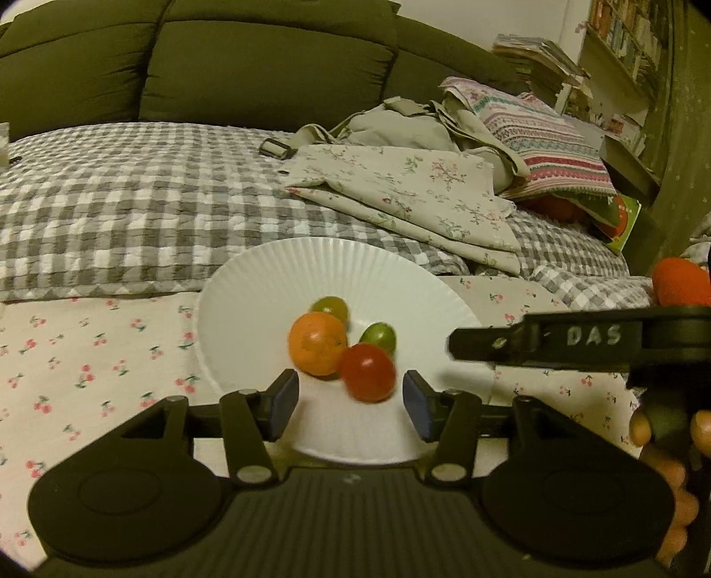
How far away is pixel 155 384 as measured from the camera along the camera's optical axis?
18.5cm

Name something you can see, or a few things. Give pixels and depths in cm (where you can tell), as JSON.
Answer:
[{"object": "white ribbed plate", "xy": [266, 284], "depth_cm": 25.5}, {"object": "red tomato", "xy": [367, 372], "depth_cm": 19.9}, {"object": "small green fruit", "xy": [329, 307]}, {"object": "grey checked blanket", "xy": [111, 196], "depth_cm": 24.0}, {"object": "striped pillow", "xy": [541, 146], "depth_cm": 48.8}]

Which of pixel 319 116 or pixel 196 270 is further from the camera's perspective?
pixel 319 116

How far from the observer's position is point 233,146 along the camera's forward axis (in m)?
0.486

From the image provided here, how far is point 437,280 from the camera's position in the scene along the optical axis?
0.961 feet

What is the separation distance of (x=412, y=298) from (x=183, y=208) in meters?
0.223

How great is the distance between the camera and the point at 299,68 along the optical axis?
597 mm

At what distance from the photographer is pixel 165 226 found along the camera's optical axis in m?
0.250

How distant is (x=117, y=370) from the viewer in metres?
0.182

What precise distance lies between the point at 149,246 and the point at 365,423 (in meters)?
0.220

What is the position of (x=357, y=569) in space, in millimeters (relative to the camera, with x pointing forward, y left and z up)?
(36, -1, -39)

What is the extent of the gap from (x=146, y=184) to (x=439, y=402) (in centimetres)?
31.9

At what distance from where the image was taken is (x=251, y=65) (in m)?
0.566

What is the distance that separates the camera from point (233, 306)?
0.731 feet

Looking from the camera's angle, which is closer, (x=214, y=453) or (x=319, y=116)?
(x=214, y=453)

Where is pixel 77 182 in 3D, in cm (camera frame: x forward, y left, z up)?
(23.5, 27.8, 11.8)

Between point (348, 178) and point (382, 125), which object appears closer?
point (348, 178)

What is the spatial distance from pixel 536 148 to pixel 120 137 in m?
0.743
